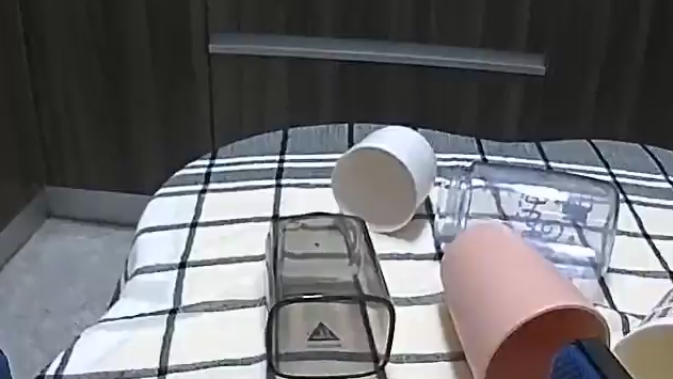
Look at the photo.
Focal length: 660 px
**With a horizontal ruler's zero at the left edge of the photo, which has the smaller reading, the pink cup near 513,326 or the white cup near 385,176?**
The white cup.

**Sorting items by how far they are from the camera, closest first, does the white cup near 385,176 come after the pink cup near 513,326?**
Yes.

**If this photo were cut into a left photo and a right photo, which one, left or right, would the pink cup near 513,326 mostly fit into?**
Right.

**If a flash went off at the camera, which object would its light reach first, the pink cup near 513,326 or the white cup near 385,176?**
The pink cup.

